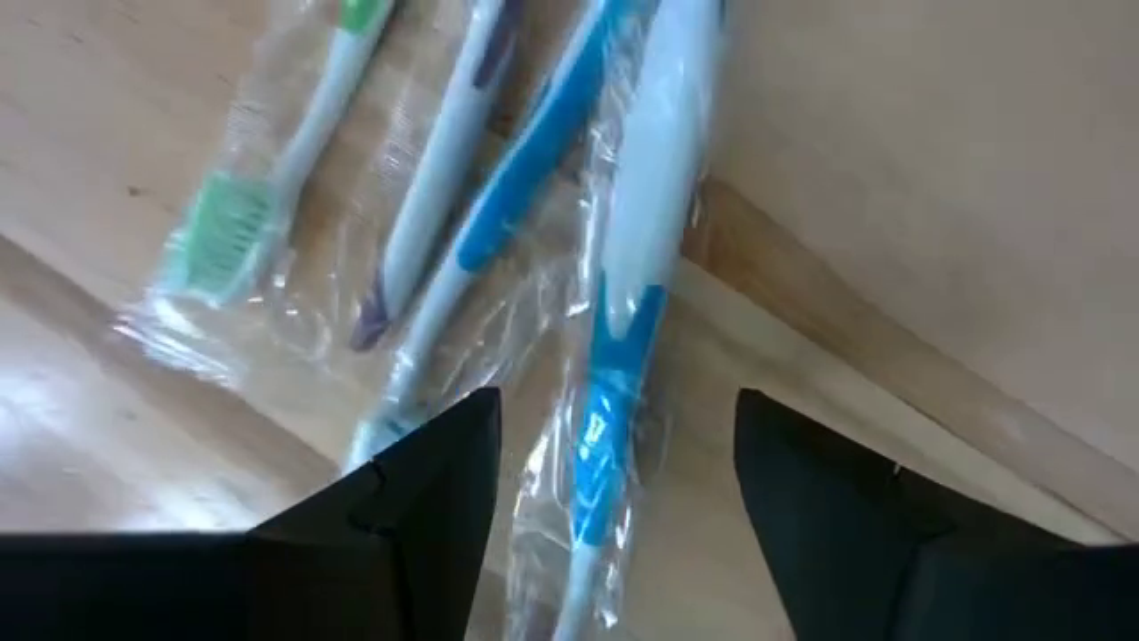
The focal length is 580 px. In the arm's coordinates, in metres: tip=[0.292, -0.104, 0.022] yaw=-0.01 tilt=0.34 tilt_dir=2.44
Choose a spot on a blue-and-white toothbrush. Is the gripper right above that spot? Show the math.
Blue-and-white toothbrush: pixel (566, 98)
Where the gripper would land: (627, 424)
Error right in the image ≈ -0.012 m
Error up in the image ≈ 0.061 m
Image right, in the arm's axes = (cos(yaw), sin(yaw)) = (cos(-0.01), sin(-0.01)) = (1.000, -0.010)
Image up, in the arm's axes = (-sin(yaw), cos(yaw)) = (0.010, 1.000)
Move = error right * image right + error up * image up = -0.012 * (1.000, -0.010) + 0.061 * (0.010, 1.000) = (-0.011, 0.061) m
Goal = tip + move = (0.292, -0.104) + (-0.011, 0.061) = (0.281, -0.043) m
Length of the move = sqrt((-0.011)^2 + 0.061^2) = 0.062 m
Lined up (within 0.02 m)? 0.062 >= 0.02, so no
